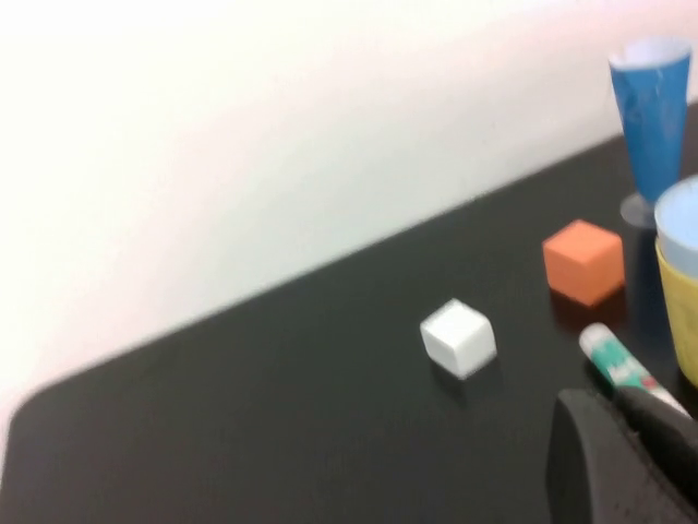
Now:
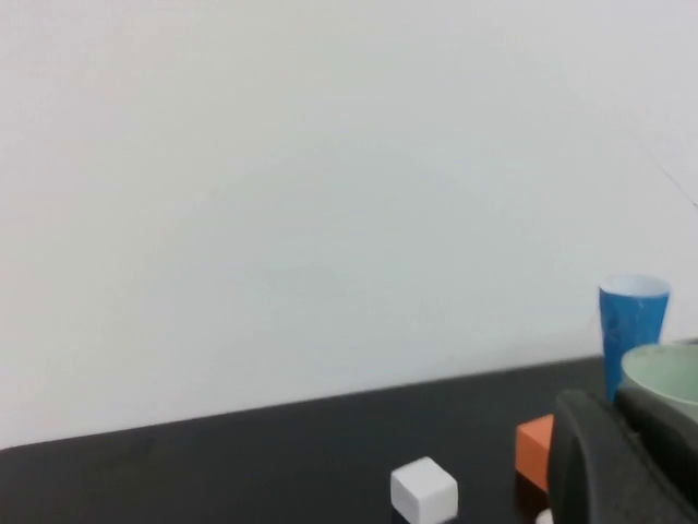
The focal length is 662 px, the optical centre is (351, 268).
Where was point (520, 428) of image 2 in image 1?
[546, 244]
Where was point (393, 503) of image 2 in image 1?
[429, 355]
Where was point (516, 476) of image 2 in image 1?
[550, 294]
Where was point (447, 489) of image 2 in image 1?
[481, 330]
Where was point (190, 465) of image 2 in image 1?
[218, 363]
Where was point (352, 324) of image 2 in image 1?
[346, 175]
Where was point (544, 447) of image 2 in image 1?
[577, 260]
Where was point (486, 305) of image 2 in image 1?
[486, 114]
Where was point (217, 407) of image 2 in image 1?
[231, 296]
